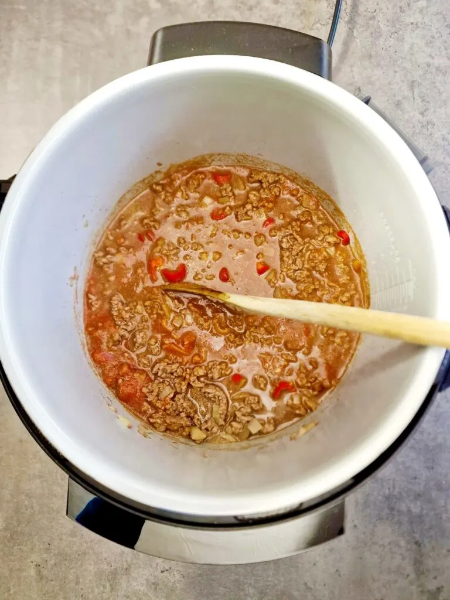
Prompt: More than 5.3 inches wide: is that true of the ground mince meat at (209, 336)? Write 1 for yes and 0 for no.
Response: 1

